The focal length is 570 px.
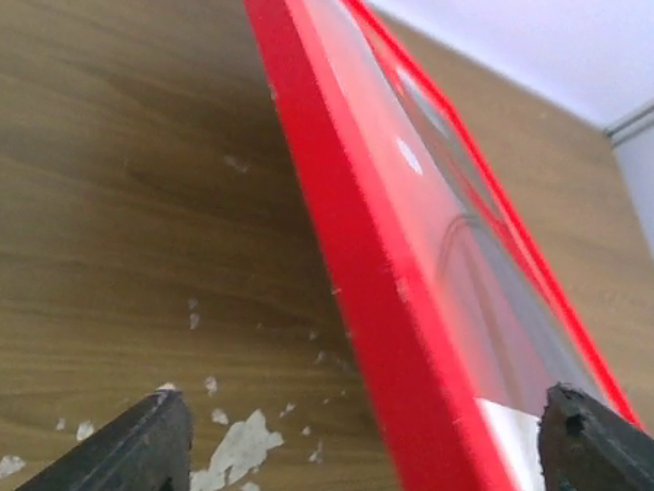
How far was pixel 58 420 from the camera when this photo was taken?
0.289 meters

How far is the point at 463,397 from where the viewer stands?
14.0 cm

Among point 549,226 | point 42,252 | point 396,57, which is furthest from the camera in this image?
point 549,226

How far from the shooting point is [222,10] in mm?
470

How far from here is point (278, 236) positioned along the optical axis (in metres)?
0.409

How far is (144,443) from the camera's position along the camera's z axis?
8.3 centimetres

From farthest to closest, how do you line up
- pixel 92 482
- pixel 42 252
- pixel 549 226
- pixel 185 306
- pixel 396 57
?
pixel 549 226
pixel 396 57
pixel 185 306
pixel 42 252
pixel 92 482

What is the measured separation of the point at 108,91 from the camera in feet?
1.237

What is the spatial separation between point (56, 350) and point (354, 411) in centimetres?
18.7

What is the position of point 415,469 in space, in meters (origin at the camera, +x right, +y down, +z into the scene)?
(0.021, 0.054, 0.138)

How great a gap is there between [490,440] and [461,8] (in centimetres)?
61.3

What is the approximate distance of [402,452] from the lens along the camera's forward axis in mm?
141

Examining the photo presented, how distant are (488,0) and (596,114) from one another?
0.320 m

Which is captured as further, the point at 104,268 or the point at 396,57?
the point at 396,57

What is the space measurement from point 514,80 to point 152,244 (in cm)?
57.2

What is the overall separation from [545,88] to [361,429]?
0.593m

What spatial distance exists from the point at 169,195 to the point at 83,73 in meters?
0.097

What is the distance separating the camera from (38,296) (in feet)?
1.001

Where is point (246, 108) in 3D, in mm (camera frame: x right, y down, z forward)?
(-61, -106, 440)

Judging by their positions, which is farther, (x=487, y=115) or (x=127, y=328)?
(x=487, y=115)

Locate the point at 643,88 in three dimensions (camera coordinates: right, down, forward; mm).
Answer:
(466, -232, 803)

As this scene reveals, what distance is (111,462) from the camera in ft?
0.245
